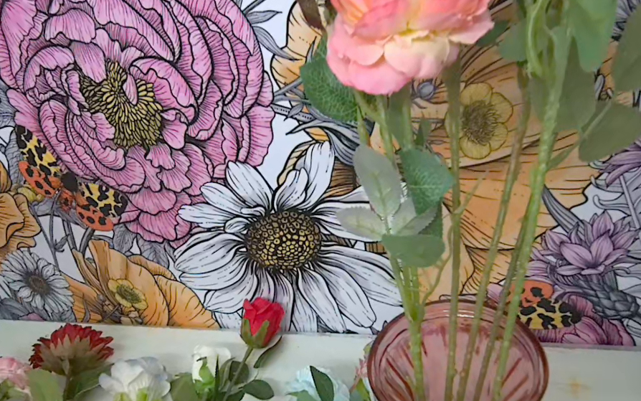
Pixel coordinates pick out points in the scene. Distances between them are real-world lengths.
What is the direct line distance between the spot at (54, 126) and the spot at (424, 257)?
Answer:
52.0 centimetres.
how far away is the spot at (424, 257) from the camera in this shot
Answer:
25.7 centimetres.
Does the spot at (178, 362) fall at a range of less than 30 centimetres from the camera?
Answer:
No.
